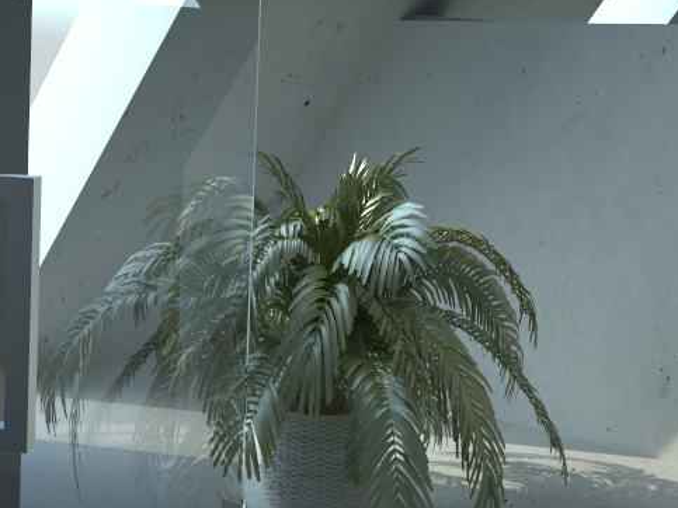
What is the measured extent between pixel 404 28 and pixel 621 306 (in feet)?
3.74

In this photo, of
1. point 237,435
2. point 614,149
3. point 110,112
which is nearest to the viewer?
point 110,112

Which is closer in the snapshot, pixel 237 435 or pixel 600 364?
pixel 237 435

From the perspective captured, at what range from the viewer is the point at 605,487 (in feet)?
10.8

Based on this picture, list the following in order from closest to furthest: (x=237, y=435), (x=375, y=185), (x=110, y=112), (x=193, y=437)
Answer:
1. (x=110, y=112)
2. (x=193, y=437)
3. (x=237, y=435)
4. (x=375, y=185)

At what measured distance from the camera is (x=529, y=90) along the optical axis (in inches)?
146

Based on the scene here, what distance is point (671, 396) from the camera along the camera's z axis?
3.50 meters

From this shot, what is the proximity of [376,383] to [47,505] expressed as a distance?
66.9 inches

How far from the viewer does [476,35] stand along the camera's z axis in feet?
12.5

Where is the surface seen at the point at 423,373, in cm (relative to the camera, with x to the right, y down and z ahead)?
(17, 25, 258)

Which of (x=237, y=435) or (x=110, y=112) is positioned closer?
(x=110, y=112)

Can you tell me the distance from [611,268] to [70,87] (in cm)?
291

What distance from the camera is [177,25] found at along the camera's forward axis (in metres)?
1.15

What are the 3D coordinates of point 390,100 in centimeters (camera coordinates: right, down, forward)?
(17, -50, 404)

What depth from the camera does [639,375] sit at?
3558mm

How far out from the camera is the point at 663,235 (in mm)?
3466

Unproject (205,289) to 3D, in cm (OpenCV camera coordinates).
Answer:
(-14, 4, 137)

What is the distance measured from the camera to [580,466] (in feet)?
11.3

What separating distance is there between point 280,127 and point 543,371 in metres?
1.14

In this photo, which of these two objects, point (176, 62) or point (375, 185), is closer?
point (176, 62)

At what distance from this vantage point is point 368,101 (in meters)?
4.10

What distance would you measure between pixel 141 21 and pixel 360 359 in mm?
1668

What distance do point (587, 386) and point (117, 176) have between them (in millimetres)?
2878
